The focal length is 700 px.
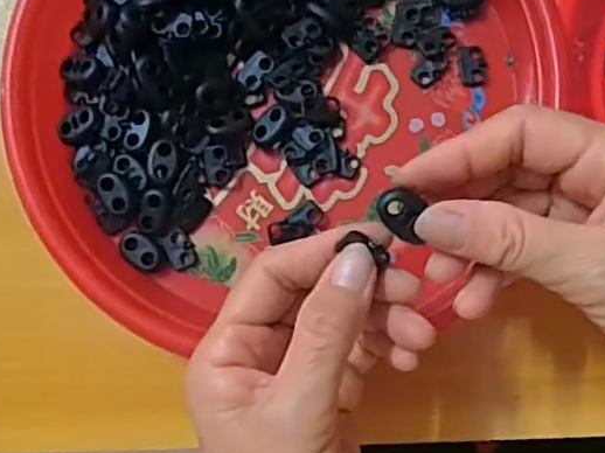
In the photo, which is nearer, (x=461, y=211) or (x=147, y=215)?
(x=461, y=211)

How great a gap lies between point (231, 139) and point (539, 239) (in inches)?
6.34

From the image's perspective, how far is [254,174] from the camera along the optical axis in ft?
1.071

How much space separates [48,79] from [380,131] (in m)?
0.151

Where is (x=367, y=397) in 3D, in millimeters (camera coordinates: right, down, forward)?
(29, 76, 307)

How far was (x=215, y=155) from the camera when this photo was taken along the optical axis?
0.323 meters

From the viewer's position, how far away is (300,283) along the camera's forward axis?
0.248 m

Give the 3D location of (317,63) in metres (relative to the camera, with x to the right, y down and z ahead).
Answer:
(0.008, -0.076, 0.326)

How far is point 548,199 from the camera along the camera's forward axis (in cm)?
24.4

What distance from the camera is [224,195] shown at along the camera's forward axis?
1.077 feet

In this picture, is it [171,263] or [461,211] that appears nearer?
[461,211]

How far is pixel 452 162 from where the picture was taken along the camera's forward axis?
0.742 ft

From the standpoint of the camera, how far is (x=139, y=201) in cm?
32.5

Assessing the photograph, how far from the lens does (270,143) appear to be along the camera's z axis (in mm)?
321

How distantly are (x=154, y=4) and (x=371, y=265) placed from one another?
15.8cm

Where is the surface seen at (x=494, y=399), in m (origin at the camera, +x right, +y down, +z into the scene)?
(0.089, 0.080, 0.313)

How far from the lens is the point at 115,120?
323 millimetres

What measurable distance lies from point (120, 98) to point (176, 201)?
52 mm

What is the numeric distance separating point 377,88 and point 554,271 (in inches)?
5.75

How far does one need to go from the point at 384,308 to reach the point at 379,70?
0.131 meters

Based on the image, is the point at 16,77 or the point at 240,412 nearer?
the point at 240,412
